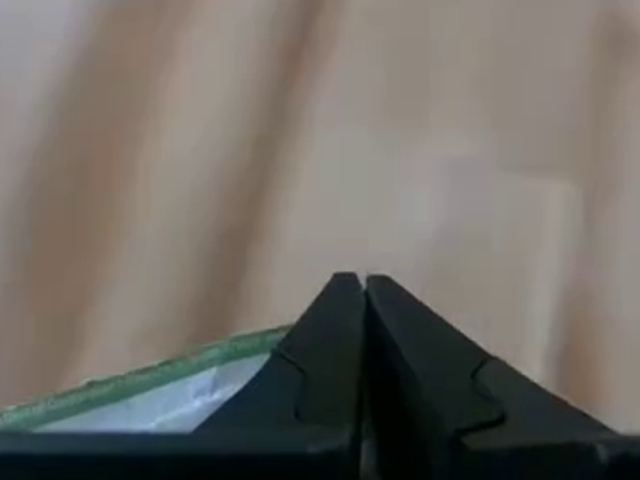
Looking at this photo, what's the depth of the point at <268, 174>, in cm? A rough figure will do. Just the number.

21

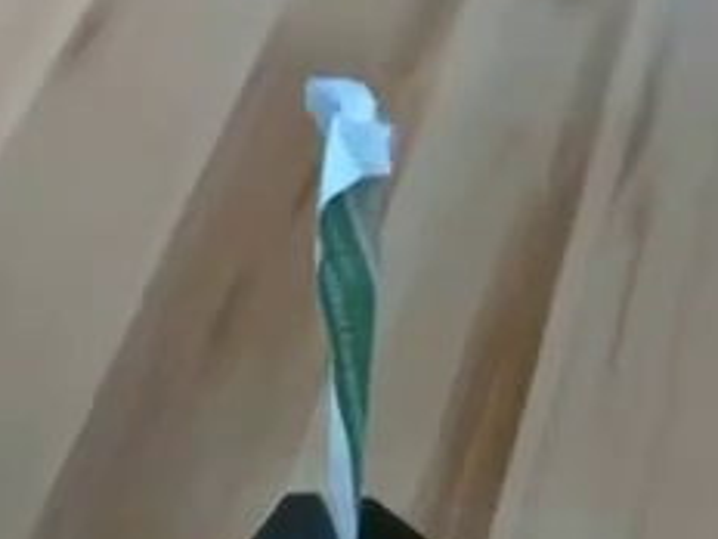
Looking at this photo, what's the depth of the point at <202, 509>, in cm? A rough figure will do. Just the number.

21

